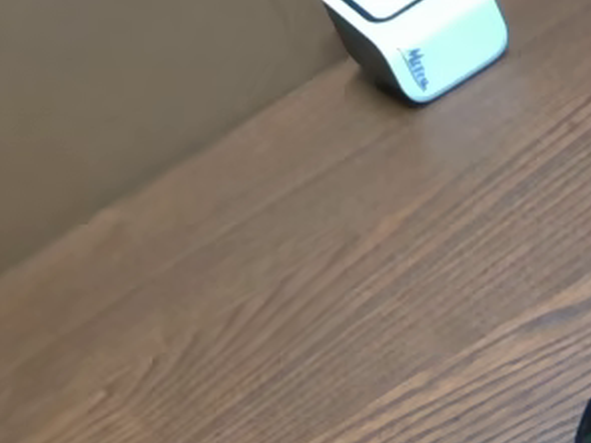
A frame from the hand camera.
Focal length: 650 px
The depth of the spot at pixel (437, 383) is 297 mm.
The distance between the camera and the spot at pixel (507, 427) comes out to 266 mm.
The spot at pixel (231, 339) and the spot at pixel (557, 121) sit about 233 mm from each other.
